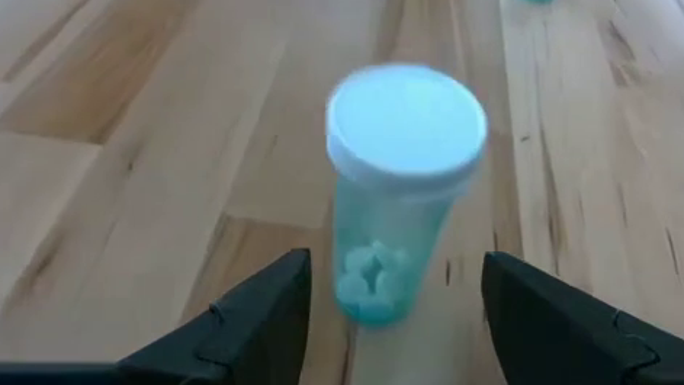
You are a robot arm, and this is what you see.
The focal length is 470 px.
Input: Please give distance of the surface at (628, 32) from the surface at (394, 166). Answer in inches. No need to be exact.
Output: 8 in
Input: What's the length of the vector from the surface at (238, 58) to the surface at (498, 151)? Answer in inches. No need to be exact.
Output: 4 in
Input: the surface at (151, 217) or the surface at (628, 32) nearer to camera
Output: the surface at (151, 217)
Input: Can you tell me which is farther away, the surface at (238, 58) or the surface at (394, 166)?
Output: the surface at (238, 58)
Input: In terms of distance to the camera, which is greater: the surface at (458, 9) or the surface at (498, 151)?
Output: the surface at (458, 9)
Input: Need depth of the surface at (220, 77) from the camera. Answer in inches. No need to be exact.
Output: 7 in
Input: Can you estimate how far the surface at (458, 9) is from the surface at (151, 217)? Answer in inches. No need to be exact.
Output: 6 in
